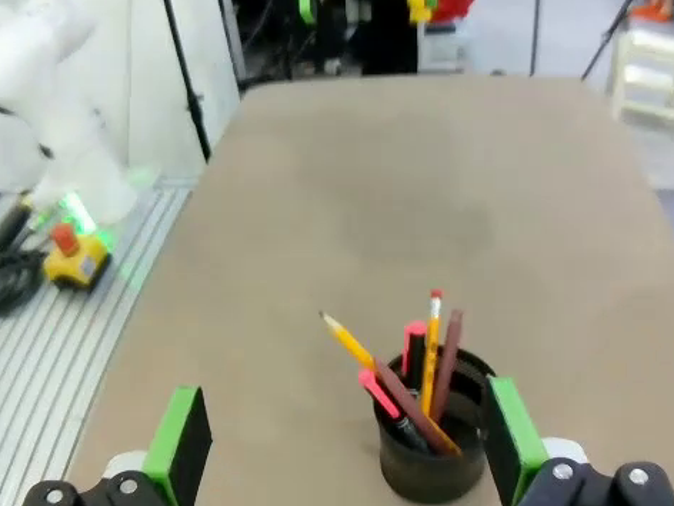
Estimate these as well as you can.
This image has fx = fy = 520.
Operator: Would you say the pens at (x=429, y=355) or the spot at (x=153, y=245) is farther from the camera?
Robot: spot at (x=153, y=245)
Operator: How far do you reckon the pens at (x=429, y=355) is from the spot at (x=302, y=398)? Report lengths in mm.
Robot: 153
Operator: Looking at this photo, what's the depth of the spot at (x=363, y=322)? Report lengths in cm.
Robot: 48.6
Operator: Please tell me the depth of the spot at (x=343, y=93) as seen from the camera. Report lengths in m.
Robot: 0.821
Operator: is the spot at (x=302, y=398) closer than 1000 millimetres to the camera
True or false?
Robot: true
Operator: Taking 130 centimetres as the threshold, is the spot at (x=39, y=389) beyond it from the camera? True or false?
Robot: false
